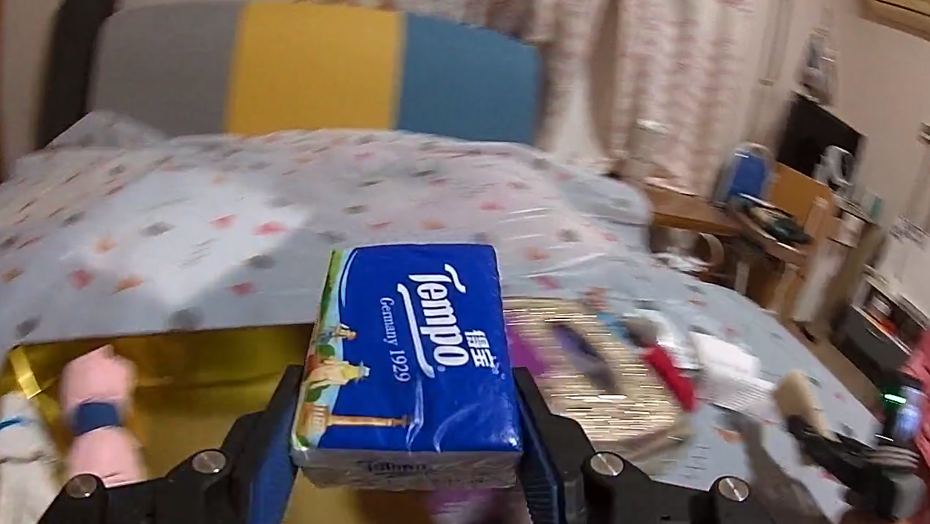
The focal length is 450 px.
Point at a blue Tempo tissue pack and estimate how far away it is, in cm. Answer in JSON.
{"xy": [417, 353], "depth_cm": 10.1}
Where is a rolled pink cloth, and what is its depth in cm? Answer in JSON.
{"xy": [102, 418], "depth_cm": 23.0}
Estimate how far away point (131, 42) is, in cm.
84.1
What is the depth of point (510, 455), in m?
0.09
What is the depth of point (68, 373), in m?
0.25
